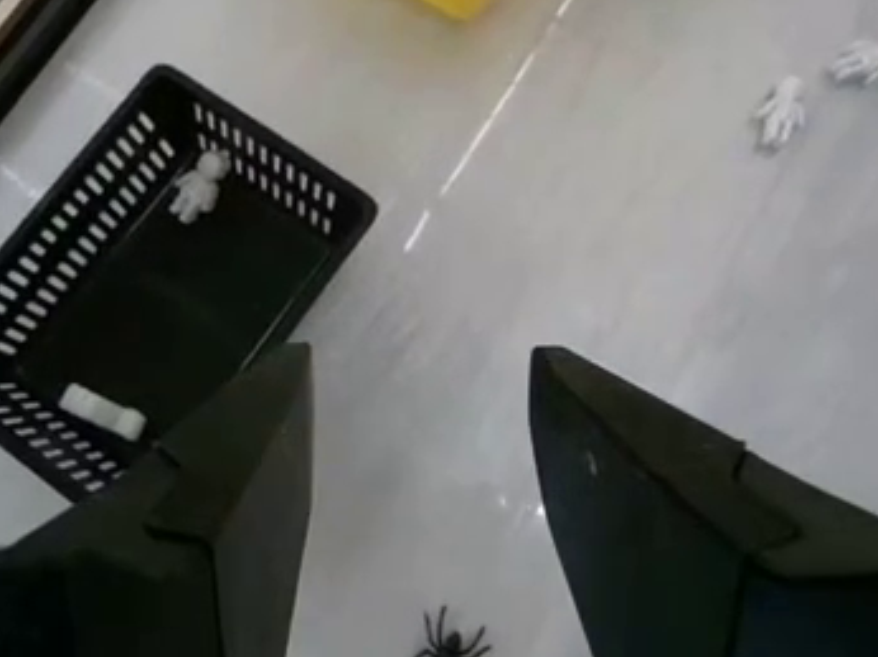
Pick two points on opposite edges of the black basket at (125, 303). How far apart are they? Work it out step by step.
Real span ~ 15.5 cm
Edge pixels: (9, 450), (276, 134)
Apparent span = sqrt((276 - 9)**2 + (450 - 134)**2) = 414 px
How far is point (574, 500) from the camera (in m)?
0.09
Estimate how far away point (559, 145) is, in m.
0.38
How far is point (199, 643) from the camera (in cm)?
5.5
